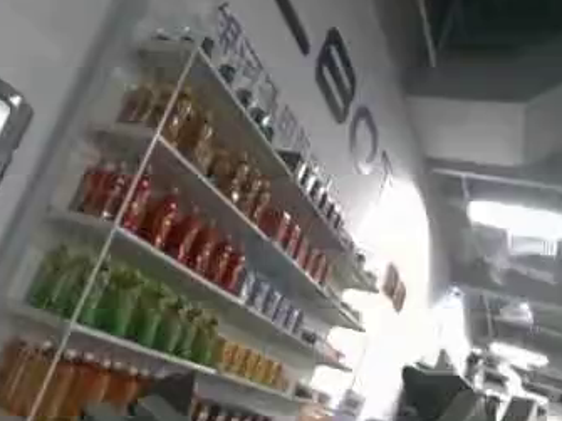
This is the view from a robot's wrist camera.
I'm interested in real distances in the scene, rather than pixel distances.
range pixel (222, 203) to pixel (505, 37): 11.1 ft
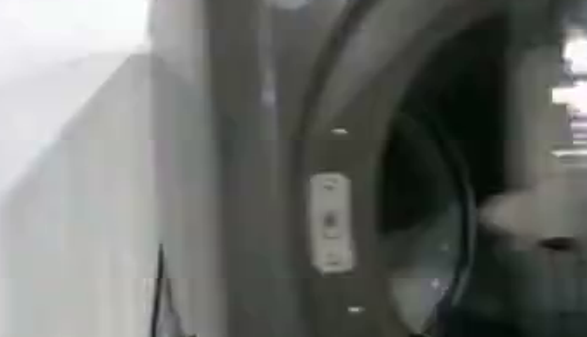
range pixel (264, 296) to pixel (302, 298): 0.1 ft
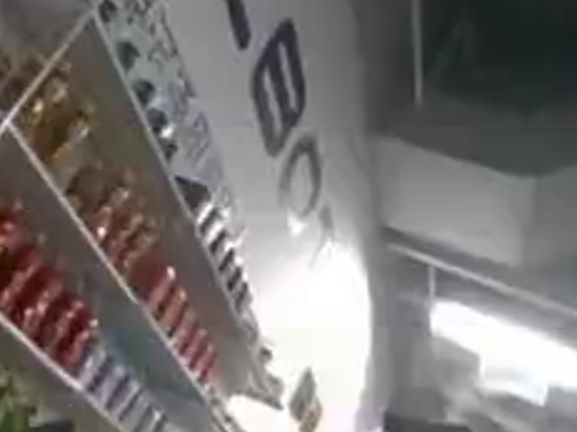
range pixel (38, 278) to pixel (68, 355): 1.0 ft
